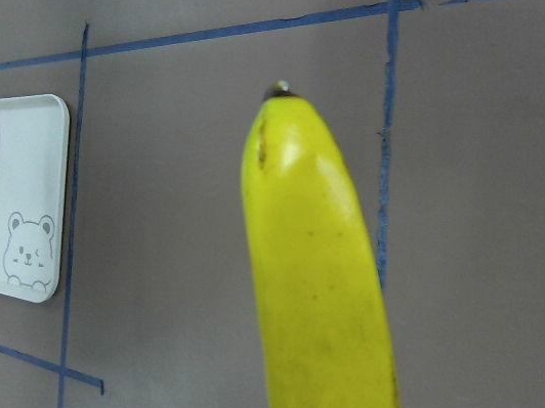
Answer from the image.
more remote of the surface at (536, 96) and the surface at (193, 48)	The surface at (193, 48).
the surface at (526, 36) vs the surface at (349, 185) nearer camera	The surface at (349, 185).
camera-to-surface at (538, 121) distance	33.9 cm.
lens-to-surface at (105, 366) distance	56.8 cm.
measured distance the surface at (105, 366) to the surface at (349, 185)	52.4 cm.
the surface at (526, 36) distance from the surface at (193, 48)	32.6 cm.
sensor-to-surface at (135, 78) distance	55.6 cm.
